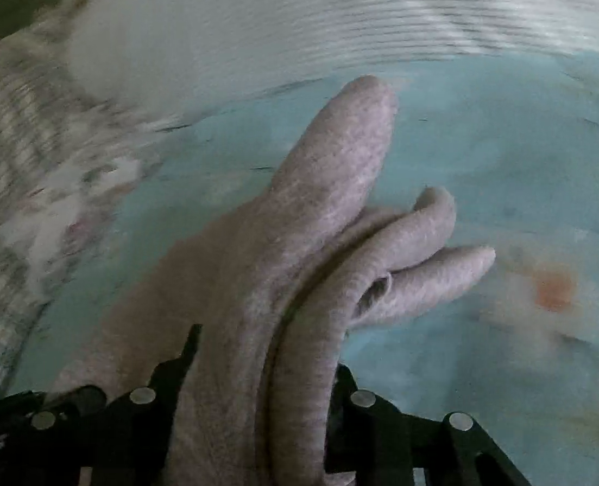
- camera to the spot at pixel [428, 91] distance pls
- 13.0 in
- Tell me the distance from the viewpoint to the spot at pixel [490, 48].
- 12.2 in
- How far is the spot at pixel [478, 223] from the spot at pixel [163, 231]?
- 15.6 in
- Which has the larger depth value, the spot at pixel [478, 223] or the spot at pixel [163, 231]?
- The spot at pixel [163, 231]
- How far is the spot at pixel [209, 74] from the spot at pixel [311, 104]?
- 7.9 in
